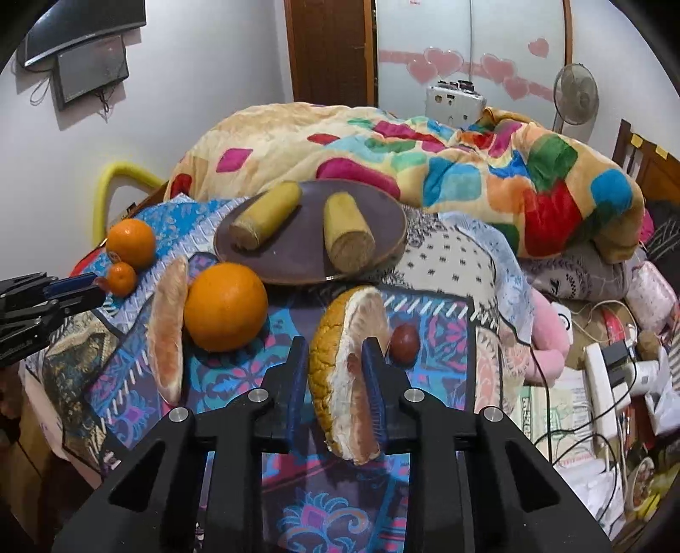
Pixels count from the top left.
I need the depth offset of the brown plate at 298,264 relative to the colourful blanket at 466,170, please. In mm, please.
-230 mm
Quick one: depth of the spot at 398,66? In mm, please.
1366 mm
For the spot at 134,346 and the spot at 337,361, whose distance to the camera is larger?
the spot at 134,346
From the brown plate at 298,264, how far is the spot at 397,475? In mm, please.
179 mm
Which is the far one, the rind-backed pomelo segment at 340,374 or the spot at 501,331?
the spot at 501,331
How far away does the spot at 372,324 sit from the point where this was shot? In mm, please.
122 mm
